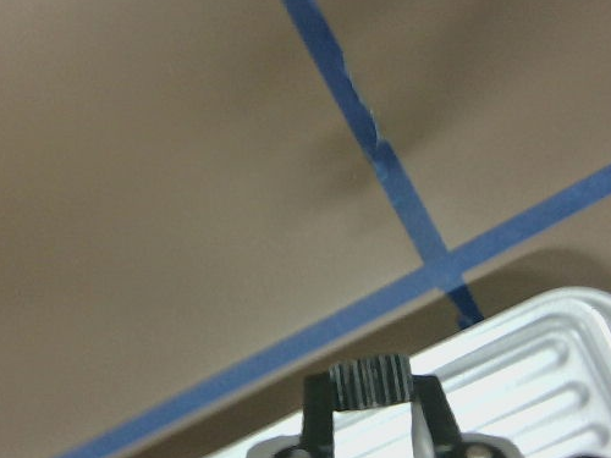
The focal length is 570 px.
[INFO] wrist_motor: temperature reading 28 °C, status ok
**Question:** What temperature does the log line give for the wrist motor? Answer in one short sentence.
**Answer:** The wrist motor's temperature is 28 °C.

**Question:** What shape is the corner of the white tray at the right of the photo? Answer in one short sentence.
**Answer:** The corner is rounded.

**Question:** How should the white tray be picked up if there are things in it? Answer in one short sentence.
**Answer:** Hold it firmly on opposite sides and keep it level.

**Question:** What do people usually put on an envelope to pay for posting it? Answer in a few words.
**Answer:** A postage stamp

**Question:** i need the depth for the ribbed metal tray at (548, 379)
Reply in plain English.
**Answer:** The distance between the lens and the ribbed metal tray at (548, 379) is 21.7 centimeters.

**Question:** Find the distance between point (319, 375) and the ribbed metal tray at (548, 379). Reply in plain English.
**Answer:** From point (319, 375) to the ribbed metal tray at (548, 379) it is 11.5 centimeters.

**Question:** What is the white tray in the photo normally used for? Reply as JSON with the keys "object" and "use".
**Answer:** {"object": "white tray", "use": "holding or carrying items"}

